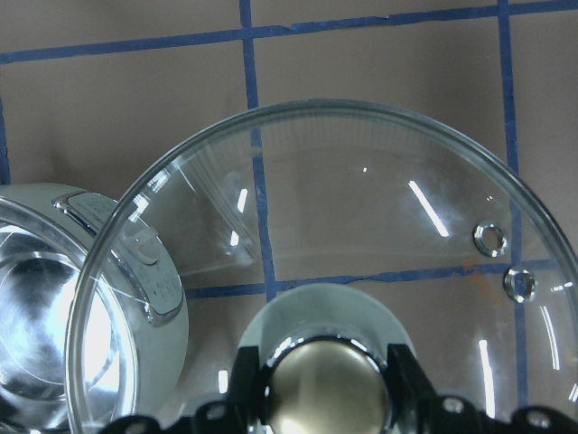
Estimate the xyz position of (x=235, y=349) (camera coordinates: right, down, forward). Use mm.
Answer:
(-54, 128, 408)

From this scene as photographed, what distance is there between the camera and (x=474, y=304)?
393mm

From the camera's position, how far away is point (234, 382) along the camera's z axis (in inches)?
4.97

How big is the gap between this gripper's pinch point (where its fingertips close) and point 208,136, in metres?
0.119

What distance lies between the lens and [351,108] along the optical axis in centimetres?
19.8

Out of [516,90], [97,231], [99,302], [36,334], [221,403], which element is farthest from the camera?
[516,90]

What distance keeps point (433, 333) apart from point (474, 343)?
0.039 meters

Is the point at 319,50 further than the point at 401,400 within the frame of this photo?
Yes

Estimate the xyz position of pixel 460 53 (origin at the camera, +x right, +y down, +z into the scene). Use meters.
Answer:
(0.156, -0.150, 0.387)

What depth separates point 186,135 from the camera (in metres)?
0.396

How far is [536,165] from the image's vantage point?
15.46 inches

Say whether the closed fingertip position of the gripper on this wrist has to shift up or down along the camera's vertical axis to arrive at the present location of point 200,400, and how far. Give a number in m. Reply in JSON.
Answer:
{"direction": "down", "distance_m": 0.110}

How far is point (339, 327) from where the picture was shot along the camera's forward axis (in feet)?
0.463

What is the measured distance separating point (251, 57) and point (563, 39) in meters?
0.288

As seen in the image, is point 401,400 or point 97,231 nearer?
point 401,400

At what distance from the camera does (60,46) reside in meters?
0.393

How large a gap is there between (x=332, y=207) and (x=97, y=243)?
230 mm

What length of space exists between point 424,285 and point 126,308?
0.265 meters

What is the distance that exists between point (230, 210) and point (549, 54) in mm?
327

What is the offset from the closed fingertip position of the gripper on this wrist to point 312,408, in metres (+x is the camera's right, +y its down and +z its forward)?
(-0.005, 0.001, -0.031)

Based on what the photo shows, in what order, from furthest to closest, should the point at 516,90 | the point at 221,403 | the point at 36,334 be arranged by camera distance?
the point at 516,90 → the point at 36,334 → the point at 221,403

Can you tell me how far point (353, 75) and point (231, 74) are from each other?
113 mm

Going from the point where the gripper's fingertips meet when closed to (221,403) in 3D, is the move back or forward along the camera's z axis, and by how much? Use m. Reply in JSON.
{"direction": "back", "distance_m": 0.048}

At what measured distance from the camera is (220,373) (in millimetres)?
395

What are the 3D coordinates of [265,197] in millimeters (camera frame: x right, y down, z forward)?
(-23, -18, 390)

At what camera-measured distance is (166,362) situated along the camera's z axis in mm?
341

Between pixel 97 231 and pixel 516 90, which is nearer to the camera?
pixel 97 231
